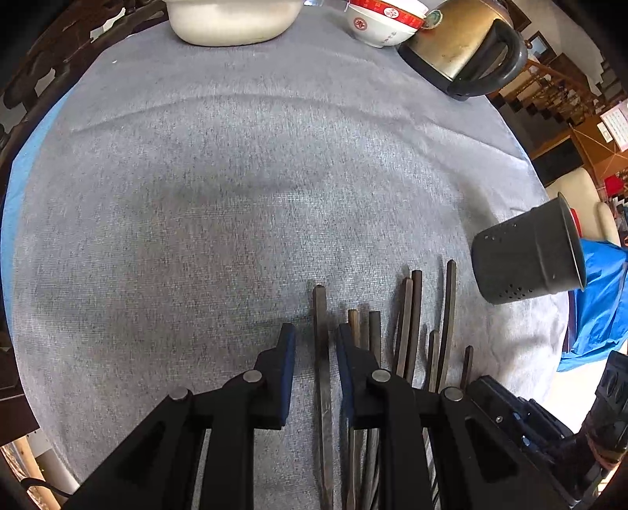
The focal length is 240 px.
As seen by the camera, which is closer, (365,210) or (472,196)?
(365,210)

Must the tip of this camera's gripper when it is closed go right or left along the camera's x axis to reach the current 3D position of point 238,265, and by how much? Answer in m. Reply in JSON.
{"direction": "left", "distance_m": 0.040}

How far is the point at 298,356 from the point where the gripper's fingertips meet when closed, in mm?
15

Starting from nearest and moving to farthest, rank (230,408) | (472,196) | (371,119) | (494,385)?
(230,408) < (494,385) < (371,119) < (472,196)

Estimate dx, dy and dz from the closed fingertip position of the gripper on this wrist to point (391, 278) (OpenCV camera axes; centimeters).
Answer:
(5.1, -2.9, 2.3)

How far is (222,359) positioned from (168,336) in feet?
0.105

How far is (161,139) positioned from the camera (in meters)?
0.127

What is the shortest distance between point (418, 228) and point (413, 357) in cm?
9.5

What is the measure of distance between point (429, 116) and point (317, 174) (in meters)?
0.194

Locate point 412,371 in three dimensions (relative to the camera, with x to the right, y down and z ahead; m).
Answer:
(0.065, 0.066, 0.138)

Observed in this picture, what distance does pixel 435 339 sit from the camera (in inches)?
5.87

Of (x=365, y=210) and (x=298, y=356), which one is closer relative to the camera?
(x=298, y=356)

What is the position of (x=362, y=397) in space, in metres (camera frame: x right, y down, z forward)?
(0.016, 0.042, 0.070)

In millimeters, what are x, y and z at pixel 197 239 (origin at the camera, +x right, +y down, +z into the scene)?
(-65, -17, 123)

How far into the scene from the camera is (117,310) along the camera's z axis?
0.100m

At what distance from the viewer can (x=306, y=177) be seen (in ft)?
0.496

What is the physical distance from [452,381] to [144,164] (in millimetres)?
273

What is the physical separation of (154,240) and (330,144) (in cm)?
13.8

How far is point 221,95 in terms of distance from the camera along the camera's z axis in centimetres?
14.8

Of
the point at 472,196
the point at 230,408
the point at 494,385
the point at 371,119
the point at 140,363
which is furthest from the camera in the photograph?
the point at 472,196

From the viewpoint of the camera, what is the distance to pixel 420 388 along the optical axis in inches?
5.53

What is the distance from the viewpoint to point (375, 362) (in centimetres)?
9.0

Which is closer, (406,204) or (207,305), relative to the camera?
(207,305)

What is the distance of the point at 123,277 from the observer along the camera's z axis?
105 mm

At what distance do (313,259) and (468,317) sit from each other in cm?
14.1

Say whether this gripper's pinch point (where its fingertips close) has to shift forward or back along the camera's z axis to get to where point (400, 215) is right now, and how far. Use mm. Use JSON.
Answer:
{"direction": "forward", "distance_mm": 37}

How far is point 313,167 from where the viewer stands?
0.155m
